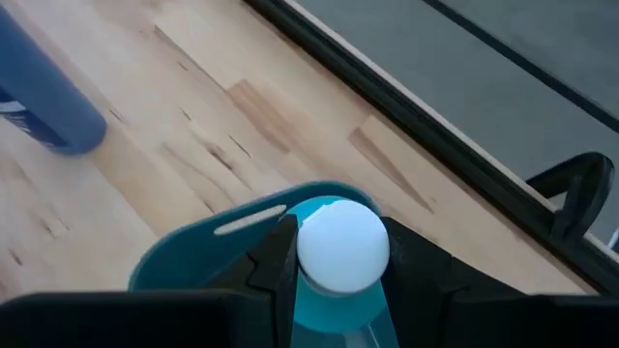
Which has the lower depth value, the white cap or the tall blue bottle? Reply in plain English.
Of the white cap and the tall blue bottle, nearest the camera position is the white cap.
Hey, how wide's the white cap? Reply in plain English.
For the white cap, the width is 1.1 in.
